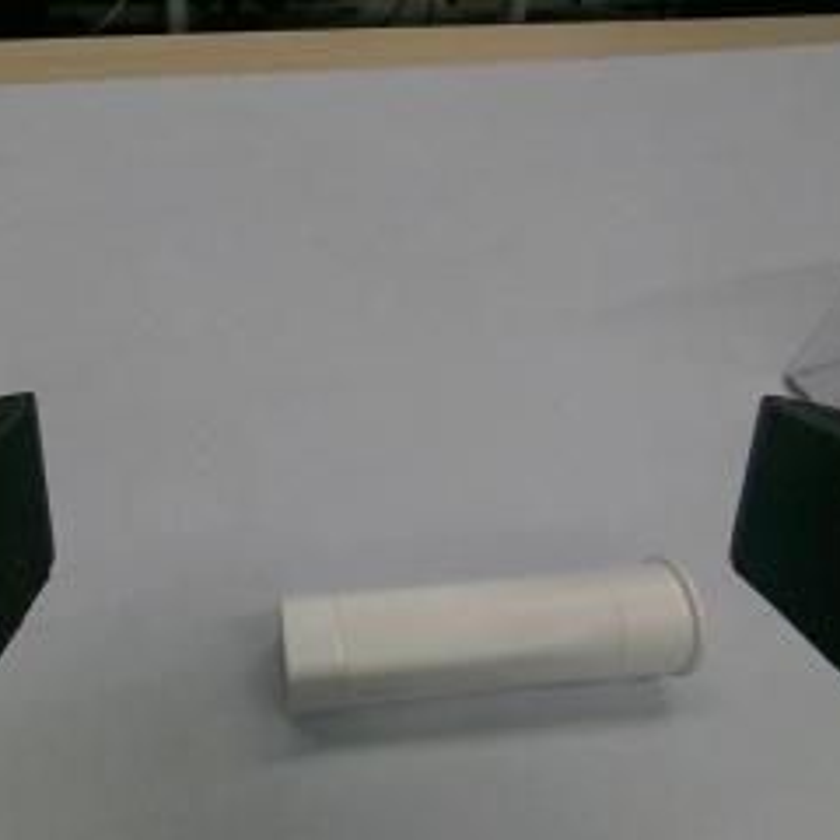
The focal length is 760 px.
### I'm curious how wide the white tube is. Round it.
around 2 cm

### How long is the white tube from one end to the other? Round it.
around 9 cm

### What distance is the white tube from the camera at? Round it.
around 16 cm

